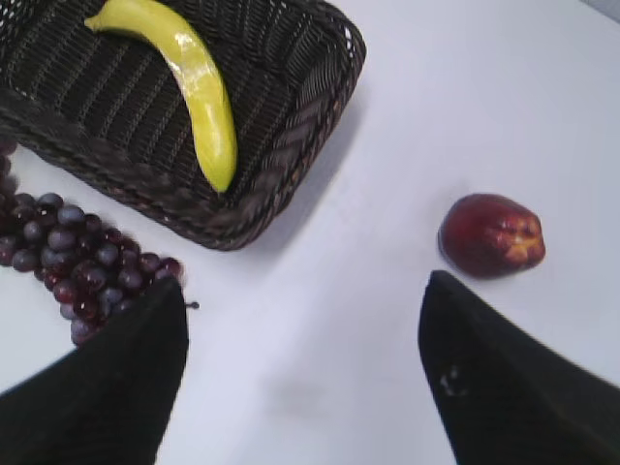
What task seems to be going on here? Possibly putting fruit into a basket
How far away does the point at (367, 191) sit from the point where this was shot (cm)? The estimated depth of the point at (367, 191) from the camera is 40.8 cm.
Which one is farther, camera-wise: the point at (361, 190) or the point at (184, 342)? Of the point at (361, 190) and the point at (184, 342), the one with the larger depth is the point at (361, 190).
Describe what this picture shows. A white surface holds a dark woven basket with a yellow banana in it, a bunch of dark grapes and a dark red fruit, with two black gripper fingers at the bottom edge.
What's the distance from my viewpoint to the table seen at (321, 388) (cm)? The image puts the table seen at (321, 388) at a depth of 39.6 cm.
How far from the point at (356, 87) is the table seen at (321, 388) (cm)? The direct distance between the table seen at (321, 388) and the point at (356, 87) works out to 25.7 cm.
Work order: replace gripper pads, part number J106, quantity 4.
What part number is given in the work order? The part number is J106.
